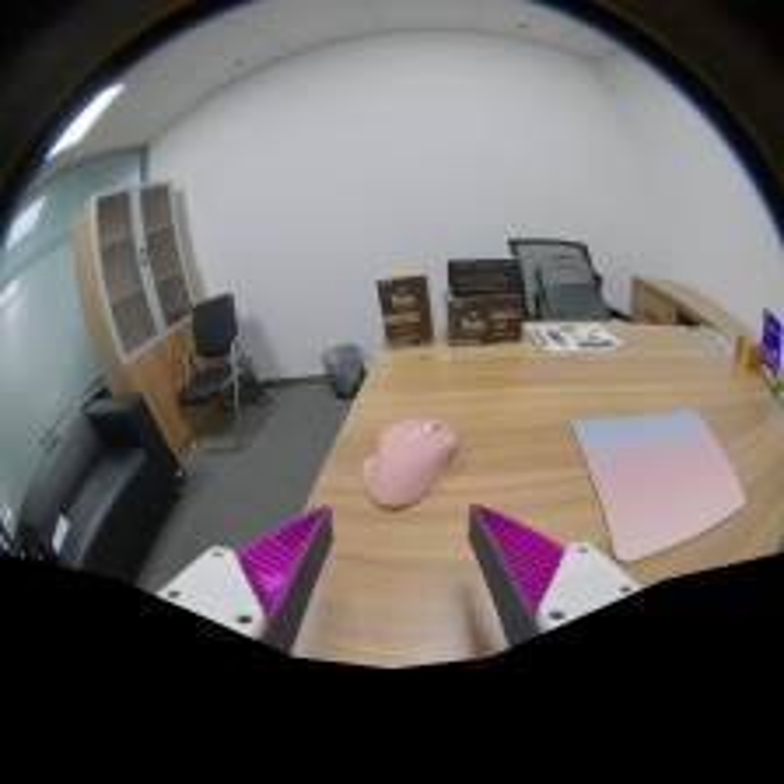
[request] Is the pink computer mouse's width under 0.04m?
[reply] no
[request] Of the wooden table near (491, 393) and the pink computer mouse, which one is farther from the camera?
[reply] wooden table
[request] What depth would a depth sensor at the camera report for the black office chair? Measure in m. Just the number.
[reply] 1.113
